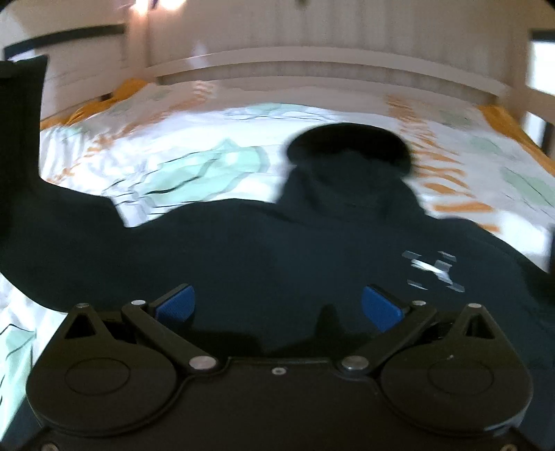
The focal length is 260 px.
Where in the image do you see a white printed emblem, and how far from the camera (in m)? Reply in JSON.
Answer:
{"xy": [430, 267], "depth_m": 0.195}

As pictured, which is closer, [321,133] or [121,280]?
[121,280]

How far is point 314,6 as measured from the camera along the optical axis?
0.766 meters

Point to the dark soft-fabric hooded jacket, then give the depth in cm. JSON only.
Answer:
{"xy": [278, 260], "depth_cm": 21.2}

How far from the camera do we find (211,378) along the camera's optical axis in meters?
0.050

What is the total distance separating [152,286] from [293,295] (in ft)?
0.387

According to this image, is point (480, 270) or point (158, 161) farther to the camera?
point (158, 161)

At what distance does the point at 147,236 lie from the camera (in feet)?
0.815

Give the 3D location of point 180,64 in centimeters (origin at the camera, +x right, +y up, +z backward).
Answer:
(-48.0, 79.0, -101.6)

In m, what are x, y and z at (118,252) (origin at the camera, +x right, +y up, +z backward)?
(-0.167, -0.027, -0.231)

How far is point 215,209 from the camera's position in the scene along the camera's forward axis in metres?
0.281

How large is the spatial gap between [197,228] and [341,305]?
16.0cm

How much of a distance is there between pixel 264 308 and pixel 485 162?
0.525 m

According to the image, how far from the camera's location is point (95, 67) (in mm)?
779

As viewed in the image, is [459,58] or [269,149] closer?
[269,149]

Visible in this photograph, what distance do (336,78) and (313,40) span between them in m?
0.200

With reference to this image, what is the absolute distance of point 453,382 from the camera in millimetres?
41

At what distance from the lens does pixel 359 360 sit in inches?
2.18

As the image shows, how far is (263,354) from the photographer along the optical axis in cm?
14.5
